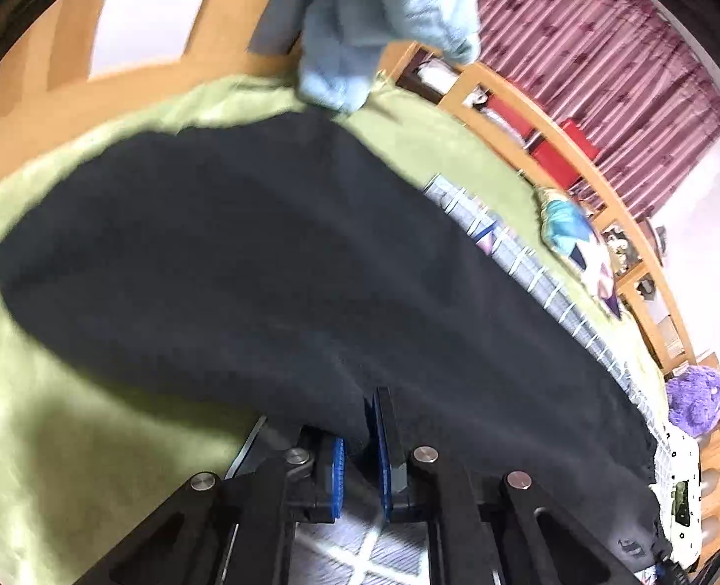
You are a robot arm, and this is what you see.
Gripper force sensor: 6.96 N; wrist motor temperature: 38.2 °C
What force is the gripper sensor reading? The gripper force sensor is reading 6.96 N.
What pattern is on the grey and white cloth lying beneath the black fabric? A checked pattern
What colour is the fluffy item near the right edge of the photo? Purple
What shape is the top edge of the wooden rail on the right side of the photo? It looks like a long, curved line.
how far between the wooden bed rail at (x=529, y=114) and the colourful cushion at (x=575, y=242)
Measure in centimetres. Roughly is fine. Leave out the unit. 44
How much farther from the camera is the colourful cushion at (x=575, y=242) than the spot at (x=207, y=110) (centimetres)? Roughly is fine. Leave out the unit. 32
